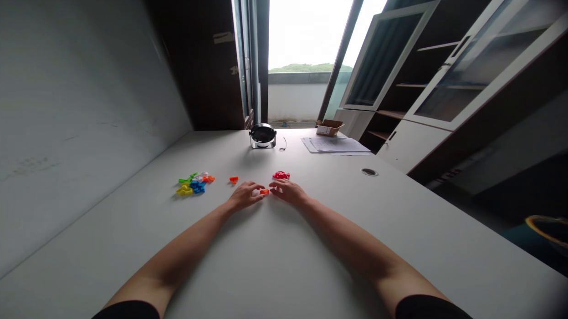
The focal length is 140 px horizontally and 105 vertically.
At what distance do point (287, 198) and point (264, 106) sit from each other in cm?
182.7

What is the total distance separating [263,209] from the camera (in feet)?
1.473

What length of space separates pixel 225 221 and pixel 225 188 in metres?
0.188

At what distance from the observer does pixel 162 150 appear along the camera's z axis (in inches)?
29.14

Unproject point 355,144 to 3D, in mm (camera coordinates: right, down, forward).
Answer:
(439, -126, 977)

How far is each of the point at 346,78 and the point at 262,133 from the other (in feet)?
5.918

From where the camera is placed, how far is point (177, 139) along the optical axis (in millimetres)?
864

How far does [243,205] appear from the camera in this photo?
42.2 cm

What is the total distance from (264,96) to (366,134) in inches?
60.79

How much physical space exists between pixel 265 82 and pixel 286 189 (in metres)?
1.894

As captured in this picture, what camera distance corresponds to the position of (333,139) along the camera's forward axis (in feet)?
3.315

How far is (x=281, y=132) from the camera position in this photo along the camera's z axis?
3.622ft

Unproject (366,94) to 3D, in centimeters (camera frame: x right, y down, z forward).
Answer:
(98.9, -106.9, 194.7)

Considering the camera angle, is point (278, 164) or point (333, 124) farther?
point (333, 124)

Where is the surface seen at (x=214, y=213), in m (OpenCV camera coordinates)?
(-0.194, 0.200, 0.371)

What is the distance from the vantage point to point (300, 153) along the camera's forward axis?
821 millimetres

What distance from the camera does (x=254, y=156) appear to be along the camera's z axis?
765 millimetres

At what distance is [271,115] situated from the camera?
10.213 ft

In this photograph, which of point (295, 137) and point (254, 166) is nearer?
point (254, 166)

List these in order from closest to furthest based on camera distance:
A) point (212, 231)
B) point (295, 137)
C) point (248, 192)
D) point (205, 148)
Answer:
point (212, 231) < point (248, 192) < point (205, 148) < point (295, 137)

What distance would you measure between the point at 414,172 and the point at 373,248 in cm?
183.6

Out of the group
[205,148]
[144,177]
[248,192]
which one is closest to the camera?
[248,192]

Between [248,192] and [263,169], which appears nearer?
[248,192]
